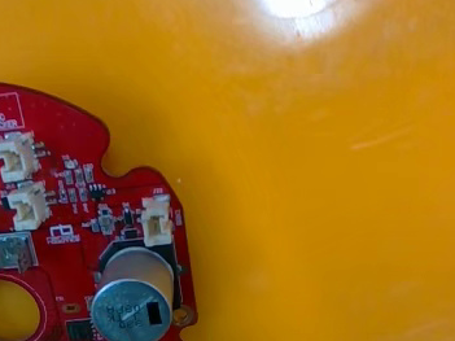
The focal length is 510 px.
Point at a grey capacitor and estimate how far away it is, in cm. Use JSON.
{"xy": [135, 297], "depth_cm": 10.0}
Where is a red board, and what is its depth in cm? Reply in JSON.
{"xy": [68, 148], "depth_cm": 10.7}
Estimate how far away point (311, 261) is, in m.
0.123
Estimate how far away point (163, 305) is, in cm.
10.1
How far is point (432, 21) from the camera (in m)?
0.111
